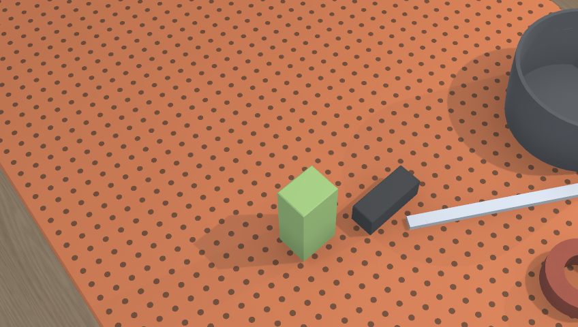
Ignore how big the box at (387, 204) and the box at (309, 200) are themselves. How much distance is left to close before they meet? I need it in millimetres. 21 millimeters
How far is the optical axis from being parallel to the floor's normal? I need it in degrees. 32 degrees
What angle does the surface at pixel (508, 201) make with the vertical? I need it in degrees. 90 degrees
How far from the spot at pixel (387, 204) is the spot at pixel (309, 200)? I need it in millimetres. 88 millimeters
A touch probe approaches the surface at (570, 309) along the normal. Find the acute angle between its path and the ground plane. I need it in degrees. 0 degrees
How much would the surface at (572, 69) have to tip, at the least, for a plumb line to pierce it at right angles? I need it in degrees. 0 degrees
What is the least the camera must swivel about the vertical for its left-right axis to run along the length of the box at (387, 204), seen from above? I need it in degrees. 43 degrees
